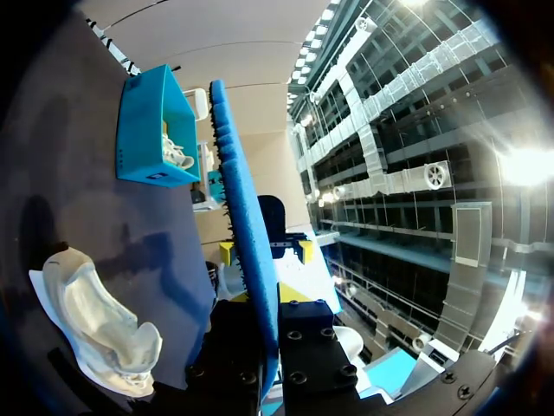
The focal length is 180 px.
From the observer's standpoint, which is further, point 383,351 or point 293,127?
point 293,127

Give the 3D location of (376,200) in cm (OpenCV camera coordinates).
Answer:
(333.7, -39.8, 541.8)

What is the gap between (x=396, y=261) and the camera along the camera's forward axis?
15.656ft

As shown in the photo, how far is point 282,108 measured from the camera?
240.7 cm

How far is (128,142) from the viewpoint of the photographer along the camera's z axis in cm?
30.5

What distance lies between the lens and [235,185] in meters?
0.057

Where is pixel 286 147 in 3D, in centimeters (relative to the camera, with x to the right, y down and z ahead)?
(16.7, -100.3, 271.4)

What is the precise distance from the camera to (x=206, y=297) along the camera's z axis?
842 mm

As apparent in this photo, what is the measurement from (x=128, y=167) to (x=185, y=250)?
1.634 ft

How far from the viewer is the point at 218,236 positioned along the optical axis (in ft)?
7.560

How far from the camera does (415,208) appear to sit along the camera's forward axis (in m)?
4.006

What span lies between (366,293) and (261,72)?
7.143 metres

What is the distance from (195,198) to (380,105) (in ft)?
15.883

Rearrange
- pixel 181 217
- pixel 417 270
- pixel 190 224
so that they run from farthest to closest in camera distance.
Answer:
pixel 417 270 → pixel 190 224 → pixel 181 217

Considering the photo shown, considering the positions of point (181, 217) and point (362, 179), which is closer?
point (181, 217)

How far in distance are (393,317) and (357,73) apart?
7.992 metres

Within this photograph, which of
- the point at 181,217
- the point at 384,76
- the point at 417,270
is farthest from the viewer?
the point at 417,270

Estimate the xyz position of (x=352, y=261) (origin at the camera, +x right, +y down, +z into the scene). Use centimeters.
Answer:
(310.5, 194.8, 671.9)

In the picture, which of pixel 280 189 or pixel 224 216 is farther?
pixel 280 189

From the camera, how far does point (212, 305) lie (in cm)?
90.3

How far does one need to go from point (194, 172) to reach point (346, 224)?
6.888m

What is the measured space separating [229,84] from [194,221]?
6.534 ft

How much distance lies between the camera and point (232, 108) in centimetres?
223.9
